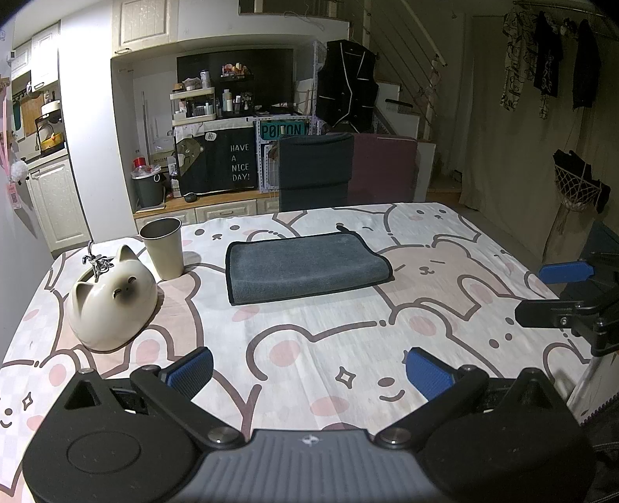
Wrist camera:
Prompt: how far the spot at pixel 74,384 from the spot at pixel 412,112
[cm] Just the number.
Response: 265.4

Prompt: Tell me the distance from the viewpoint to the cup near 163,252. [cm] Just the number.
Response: 49.1

